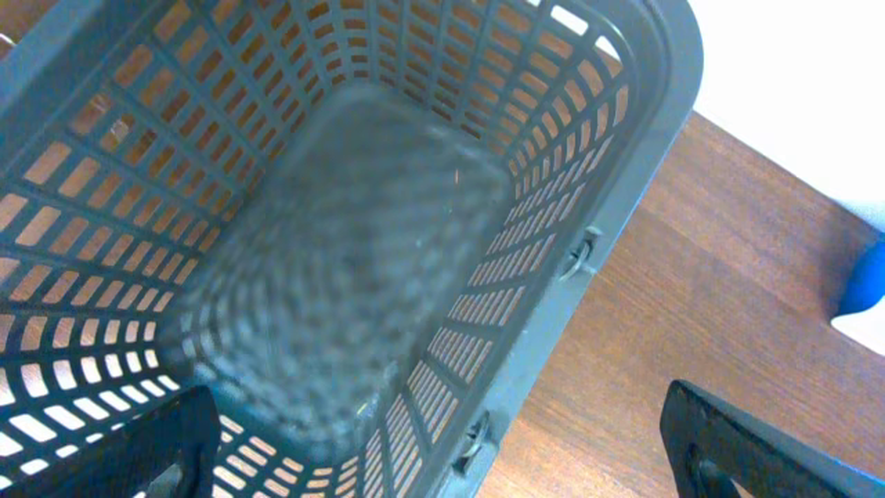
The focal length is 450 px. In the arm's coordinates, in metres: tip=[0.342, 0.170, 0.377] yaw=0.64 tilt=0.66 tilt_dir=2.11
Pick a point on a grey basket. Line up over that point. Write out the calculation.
Grey basket: at (170, 96)
Where the gripper would land: (413, 355)
Gap right in the picture ≈ -0.170 m
Gap up in the picture ≈ 0.172 m
Picture right, in the arm's axes = (cos(yaw), sin(yaw)) = (cos(0.64), sin(0.64)) = (0.802, 0.597)
Picture up, in the arm's axes = (-sin(yaw), cos(yaw)) = (-0.597, 0.802)
Move = gap right × picture right + gap up × picture up = -0.170 × (0.802, 0.597) + 0.172 × (-0.597, 0.802) = (-0.239, 0.036) m
Target = tip + move = (0.342, 0.170) + (-0.239, 0.036) = (0.103, 0.206) m
Distance to move = √((-0.239)² + 0.036²) = 0.242 m
Lined up already (within 0.02 m)? 0.242 ≥ 0.02, so no
